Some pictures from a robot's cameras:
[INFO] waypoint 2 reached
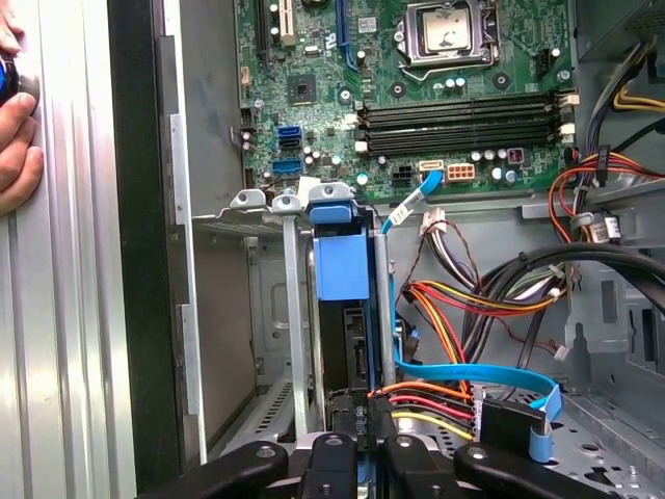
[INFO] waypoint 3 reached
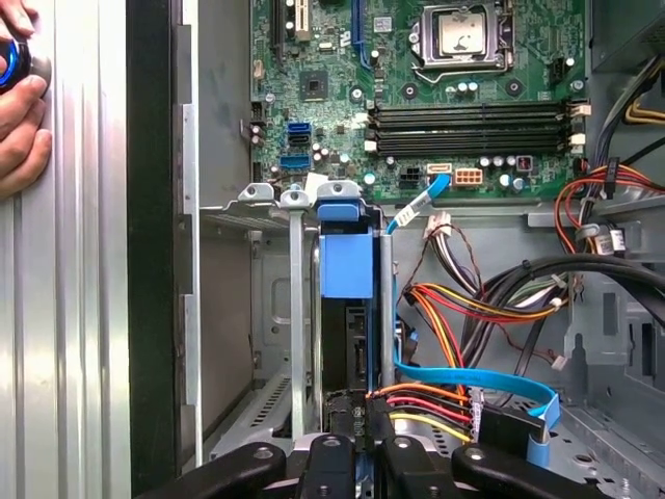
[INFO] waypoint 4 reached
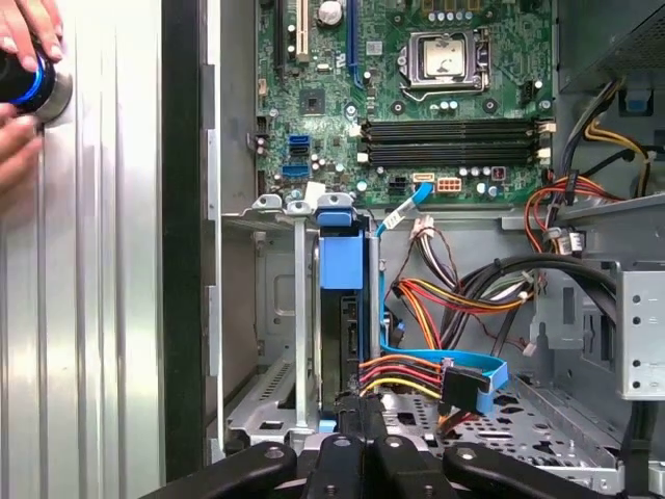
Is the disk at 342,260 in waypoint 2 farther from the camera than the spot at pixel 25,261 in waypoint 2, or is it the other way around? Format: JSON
{"result": "spot at pixel 25,261 in waypoint 2"}
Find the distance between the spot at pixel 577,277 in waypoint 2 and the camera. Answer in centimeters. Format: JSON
{"result_cm": 25.5}
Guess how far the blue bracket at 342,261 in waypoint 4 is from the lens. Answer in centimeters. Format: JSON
{"result_cm": 20.7}
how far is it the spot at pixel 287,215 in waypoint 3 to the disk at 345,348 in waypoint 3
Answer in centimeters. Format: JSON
{"result_cm": 6.5}
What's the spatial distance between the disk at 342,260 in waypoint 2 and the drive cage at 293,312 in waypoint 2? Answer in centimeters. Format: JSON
{"result_cm": 3.1}
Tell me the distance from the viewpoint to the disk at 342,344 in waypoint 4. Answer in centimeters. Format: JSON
{"result_cm": 21.1}
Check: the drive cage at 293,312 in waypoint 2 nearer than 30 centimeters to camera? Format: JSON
{"result": true}
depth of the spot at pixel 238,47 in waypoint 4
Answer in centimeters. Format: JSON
{"result_cm": 31.8}
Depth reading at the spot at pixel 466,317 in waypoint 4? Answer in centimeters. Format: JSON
{"result_cm": 29.9}
